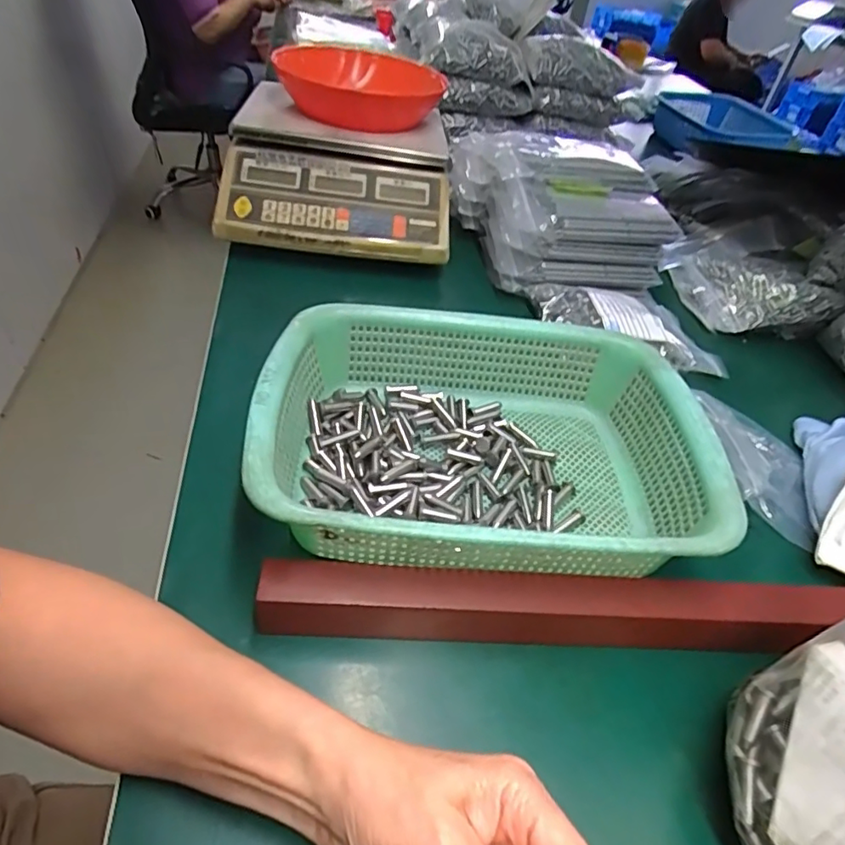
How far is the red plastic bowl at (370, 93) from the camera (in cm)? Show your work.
Endpoints: (271, 57), (445, 92)
Physical size: about 22.8 cm
Size in the image = sqrt((445 - 271)^2 + (92 - 57)^2) = 177 px
Focal length: about 550 px
Depth = focal length * physical size / size in the image = 550 * 22.8 / 177 = 70.8 cm
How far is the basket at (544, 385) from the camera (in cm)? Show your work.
Endpoints: (242, 443), (738, 487)
Physical size: about 35.3 cm
Size in the image = sqrt((738 - 242)^2 + (487 - 443)^2) = 498 px
Depth = focal length * physical size / size in the image = 550 * 35.3 / 498 = 39.0 cm
